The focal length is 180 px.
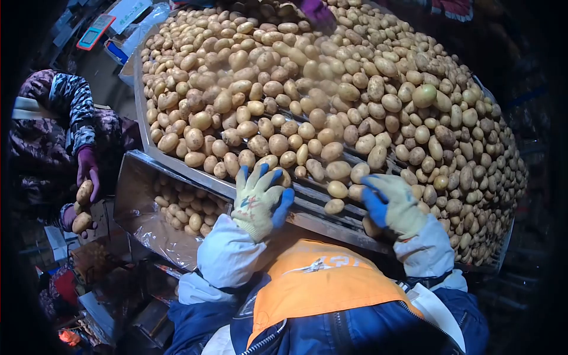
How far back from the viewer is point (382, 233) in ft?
1.32

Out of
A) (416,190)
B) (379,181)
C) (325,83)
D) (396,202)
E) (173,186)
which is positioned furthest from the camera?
(173,186)

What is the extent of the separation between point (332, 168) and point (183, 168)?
1.201 ft

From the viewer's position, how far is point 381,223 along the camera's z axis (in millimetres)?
299

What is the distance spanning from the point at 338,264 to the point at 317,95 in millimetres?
400

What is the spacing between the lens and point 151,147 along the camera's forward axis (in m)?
0.41

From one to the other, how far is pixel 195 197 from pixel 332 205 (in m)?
0.49

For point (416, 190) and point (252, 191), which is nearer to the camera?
point (252, 191)

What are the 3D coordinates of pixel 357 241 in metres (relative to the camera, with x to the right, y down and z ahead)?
(0.172, 0.160, 0.387)

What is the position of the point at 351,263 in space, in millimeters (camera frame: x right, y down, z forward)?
(122, 163, 287)

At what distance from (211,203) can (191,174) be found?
0.895 feet

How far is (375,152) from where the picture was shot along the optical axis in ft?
1.34

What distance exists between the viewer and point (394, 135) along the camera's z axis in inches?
17.39

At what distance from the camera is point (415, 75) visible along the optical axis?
1.102 feet

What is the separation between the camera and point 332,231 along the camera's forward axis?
0.39 metres

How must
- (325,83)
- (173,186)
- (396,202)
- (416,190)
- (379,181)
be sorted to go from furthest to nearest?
(173,186) → (325,83) → (416,190) → (379,181) → (396,202)

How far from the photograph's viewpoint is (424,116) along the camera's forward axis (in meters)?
0.36

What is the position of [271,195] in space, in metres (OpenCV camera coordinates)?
(-0.025, 0.040, 0.342)

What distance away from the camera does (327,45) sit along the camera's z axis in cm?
42.8

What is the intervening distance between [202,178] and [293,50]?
1.363 feet

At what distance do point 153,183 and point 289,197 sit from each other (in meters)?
0.58

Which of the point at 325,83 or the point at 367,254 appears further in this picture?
the point at 325,83

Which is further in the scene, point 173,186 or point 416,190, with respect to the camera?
point 173,186
